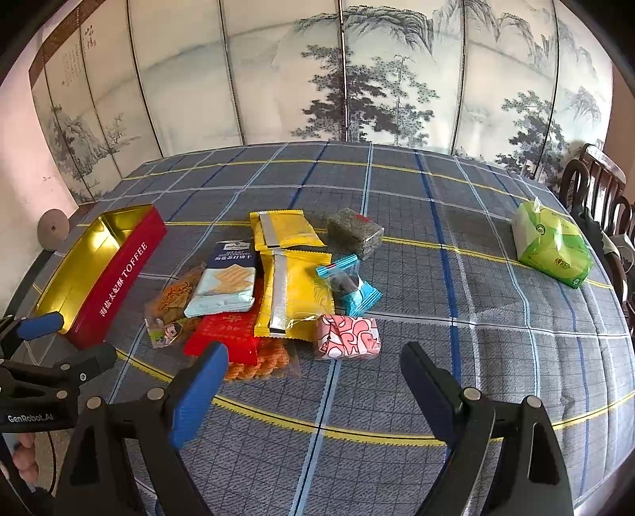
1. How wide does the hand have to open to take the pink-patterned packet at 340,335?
Best guess: 0.032 m.
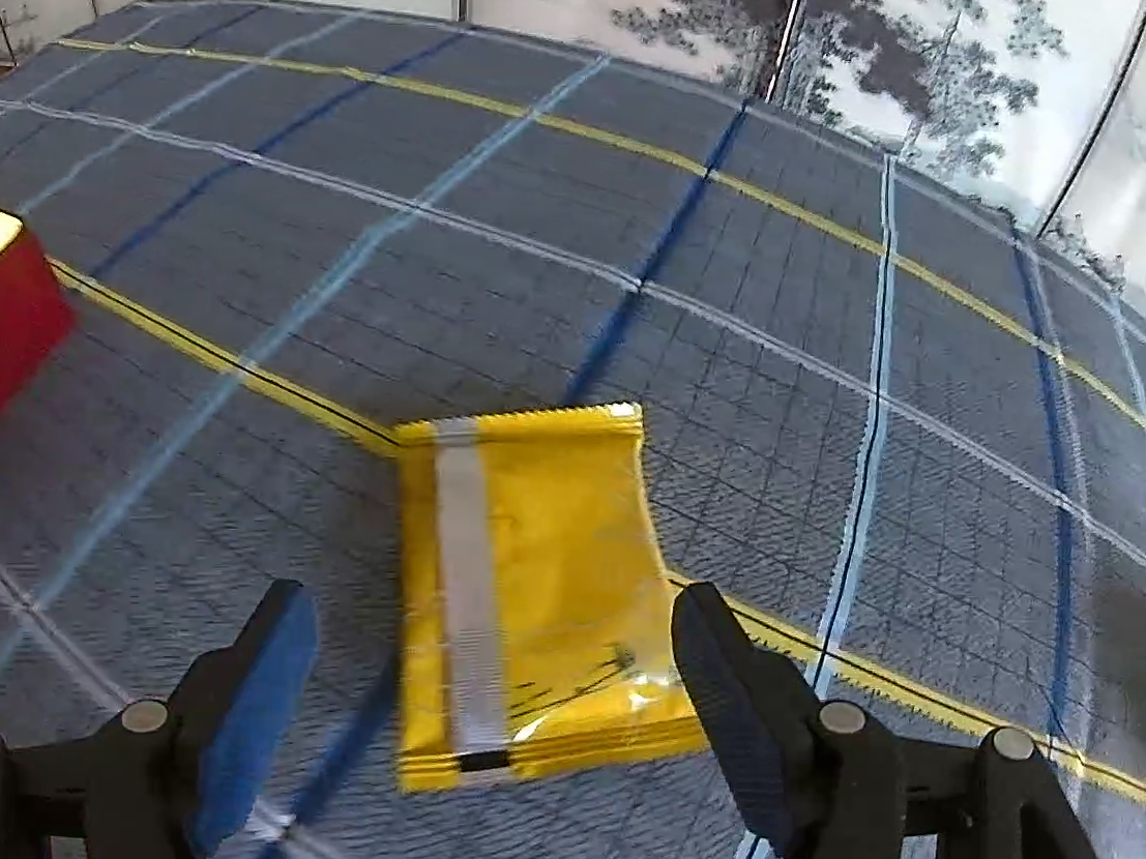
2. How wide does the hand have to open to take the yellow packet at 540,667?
Best guess: 0.064 m.
